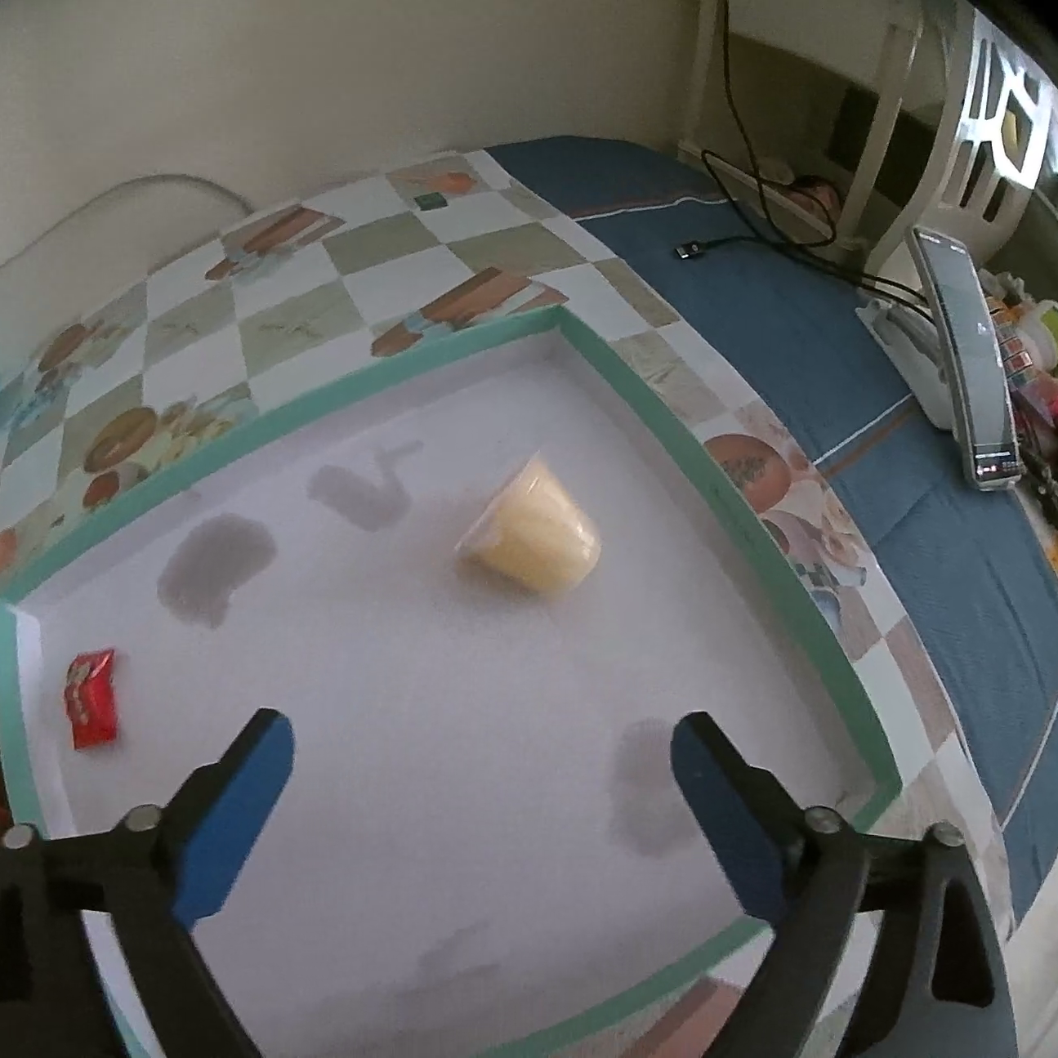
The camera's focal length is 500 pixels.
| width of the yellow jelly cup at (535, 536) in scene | 38 mm |
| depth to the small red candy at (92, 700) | 144 mm |
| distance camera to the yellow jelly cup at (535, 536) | 149 mm |
